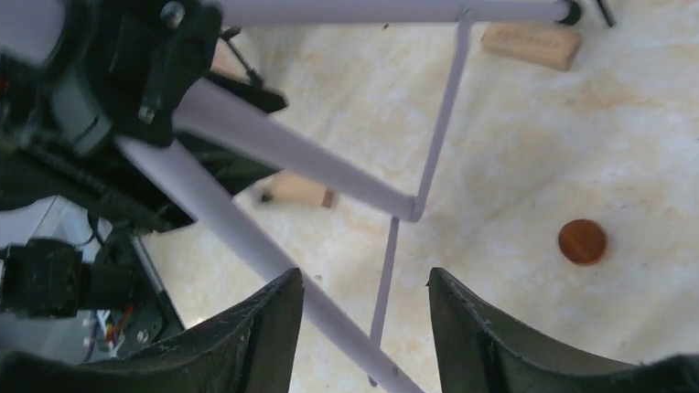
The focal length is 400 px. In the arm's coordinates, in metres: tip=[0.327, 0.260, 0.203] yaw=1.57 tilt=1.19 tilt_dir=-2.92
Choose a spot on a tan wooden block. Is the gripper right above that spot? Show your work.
Tan wooden block: at (540, 45)
Where the gripper would land: (483, 303)
Offset right in the picture ≈ 0.065 m
Offset up in the picture ≈ 0.195 m
Picture right, in the arm's axes = (cos(yaw), sin(yaw)) = (cos(1.57), sin(1.57)) = (0.001, 1.000)
Picture up, in the arm's axes = (-sin(yaw), cos(yaw)) = (-1.000, 0.001)
Move = offset right · picture right + offset up · picture up = 0.065 · (0.001, 1.000) + 0.195 · (-1.000, 0.001) = (-0.195, 0.065) m
New position = tip + move = (0.327, 0.260) + (-0.195, 0.065) = (0.132, 0.325) m
Length of the move = √((-0.195)² + 0.065²) = 0.206 m
Lined up (within 0.02 m)? 0.206 ≥ 0.02, so no
